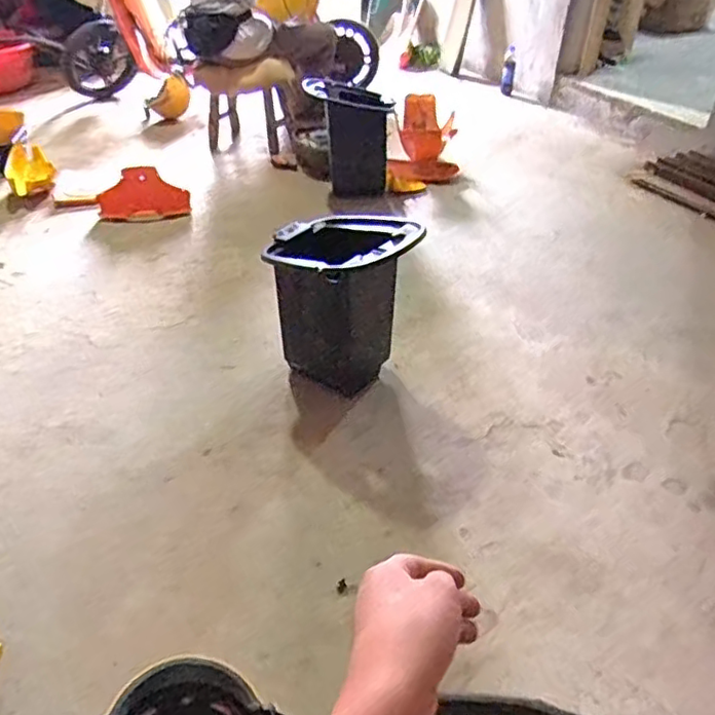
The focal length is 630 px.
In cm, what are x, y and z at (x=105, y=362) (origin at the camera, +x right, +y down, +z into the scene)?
(-57.3, 1.1, 142.2)

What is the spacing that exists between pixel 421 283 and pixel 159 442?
79.5cm

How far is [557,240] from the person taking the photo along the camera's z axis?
75.22 inches

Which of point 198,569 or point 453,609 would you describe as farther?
point 198,569

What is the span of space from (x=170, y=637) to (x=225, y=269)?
1.044 m

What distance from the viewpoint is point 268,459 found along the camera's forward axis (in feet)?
3.948

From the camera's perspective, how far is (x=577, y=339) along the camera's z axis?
1.524 meters

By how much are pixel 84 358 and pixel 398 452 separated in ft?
2.485

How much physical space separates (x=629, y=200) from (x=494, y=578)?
1746 mm

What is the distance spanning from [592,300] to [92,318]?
1.276 metres

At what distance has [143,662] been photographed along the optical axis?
89.0 cm

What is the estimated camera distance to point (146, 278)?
167.4 cm

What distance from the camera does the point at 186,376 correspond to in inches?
54.62

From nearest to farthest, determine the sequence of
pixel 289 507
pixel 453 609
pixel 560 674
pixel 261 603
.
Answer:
pixel 453 609
pixel 560 674
pixel 261 603
pixel 289 507

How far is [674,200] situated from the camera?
2244 mm

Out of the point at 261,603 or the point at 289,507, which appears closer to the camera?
the point at 261,603

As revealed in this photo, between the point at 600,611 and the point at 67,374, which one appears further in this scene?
the point at 67,374

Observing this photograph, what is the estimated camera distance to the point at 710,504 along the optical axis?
113.3cm

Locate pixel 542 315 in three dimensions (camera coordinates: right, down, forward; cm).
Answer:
(48.0, -10.8, 161.8)

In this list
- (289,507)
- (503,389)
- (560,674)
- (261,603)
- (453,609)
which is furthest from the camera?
(503,389)

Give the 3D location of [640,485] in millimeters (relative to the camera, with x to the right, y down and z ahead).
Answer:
(529, 239, 1168)

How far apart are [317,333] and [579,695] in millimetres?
740

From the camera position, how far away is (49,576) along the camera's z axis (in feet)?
3.173
